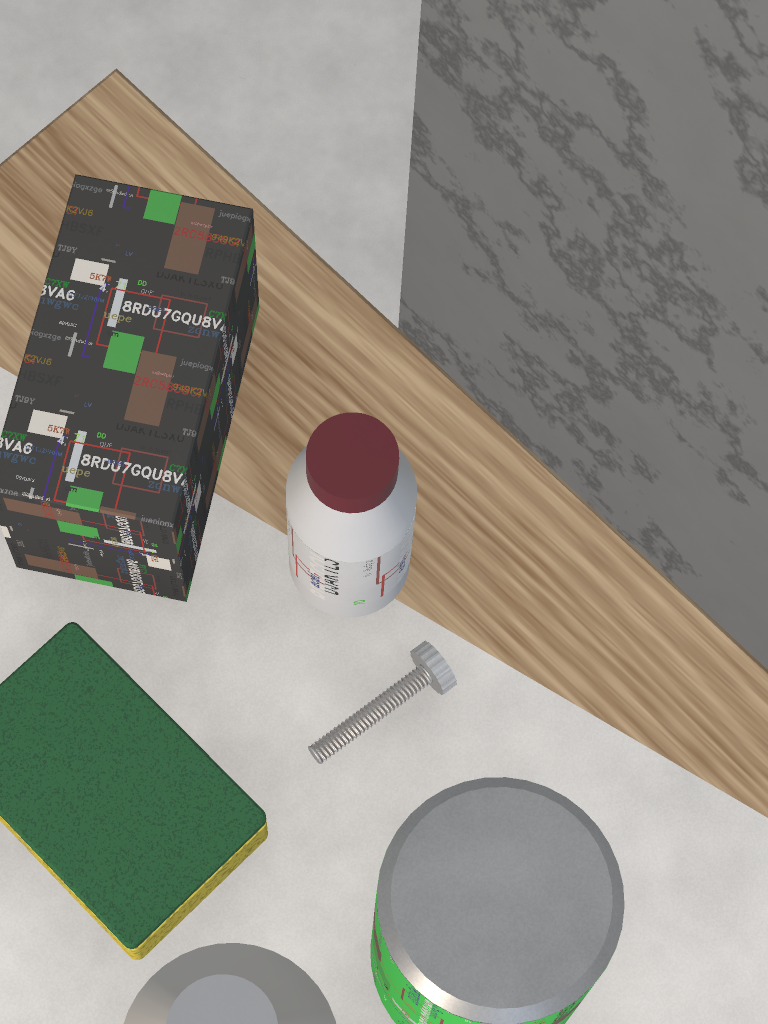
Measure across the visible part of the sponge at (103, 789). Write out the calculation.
True size: about 6.4 cm
Opposite edges: (34, 856), (174, 722)
Size in the image = sqrt((174 - 34)^2 + (856 - 722)^2) = 194 px
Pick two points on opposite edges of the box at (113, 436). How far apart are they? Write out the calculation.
True size: about 14.2 cm
Opposite edges: (78, 579), (174, 193)
Size in the image = sqrt((174 - 78)^2 + (579 - 193)^2) = 398 px
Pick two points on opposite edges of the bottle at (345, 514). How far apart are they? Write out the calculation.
True size: about 4.2 cm
Opposite edges: (287, 514), (414, 514)
Size in the image = 414 - 287 = 127 px
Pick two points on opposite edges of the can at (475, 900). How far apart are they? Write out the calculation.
True size: about 7.4 cm
Opposite edges: (376, 900), (623, 900)
Size in the image = 623 - 376 = 247 px
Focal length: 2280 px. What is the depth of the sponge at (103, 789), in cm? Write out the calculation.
Depth = focal length * true size / size in the image = 2280 * 6.4 / 194 = 75.2 cm
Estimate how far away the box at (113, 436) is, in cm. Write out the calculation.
Depth = focal length * true size / size in the image = 2280 * 14.2 / 398 = 81.3 cm
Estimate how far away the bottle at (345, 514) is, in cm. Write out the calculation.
Depth = focal length * true size / size in the image = 2280 * 4.2 / 127 = 75.4 cm
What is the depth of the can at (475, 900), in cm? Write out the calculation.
Depth = focal length * true size / size in the image = 2280 * 7.4 / 247 = 68.3 cm
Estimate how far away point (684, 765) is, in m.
0.805
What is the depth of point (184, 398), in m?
0.760
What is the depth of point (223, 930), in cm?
78.1
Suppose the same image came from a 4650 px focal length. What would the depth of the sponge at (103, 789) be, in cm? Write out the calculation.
Depth = focal length * true size / size in the image = 4650 * 6.4 / 194 = 153.4 cm
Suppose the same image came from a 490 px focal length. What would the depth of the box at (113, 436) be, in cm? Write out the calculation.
Depth = focal length * true size / size in the image = 490 * 14.2 / 398 = 17.5 cm
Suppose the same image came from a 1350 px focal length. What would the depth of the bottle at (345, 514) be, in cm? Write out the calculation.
Depth = focal length * true size / size in the image = 1350 * 4.2 / 127 = 44.6 cm
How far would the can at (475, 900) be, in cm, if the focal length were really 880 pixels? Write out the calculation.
Depth = focal length * true size / size in the image = 880 * 7.4 / 247 = 26.4 cm
